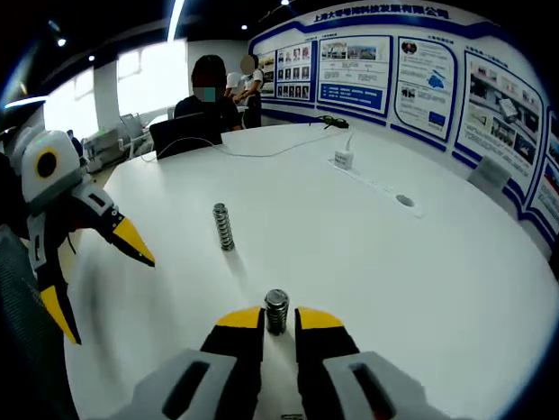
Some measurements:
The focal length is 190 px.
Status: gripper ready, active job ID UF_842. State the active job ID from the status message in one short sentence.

The active job ID is UF_842.

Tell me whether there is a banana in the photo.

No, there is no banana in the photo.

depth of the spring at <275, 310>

around 106 millimetres

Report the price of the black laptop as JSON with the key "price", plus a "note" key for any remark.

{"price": null, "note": "The price can't be told from the photo."}

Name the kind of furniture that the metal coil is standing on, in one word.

Table

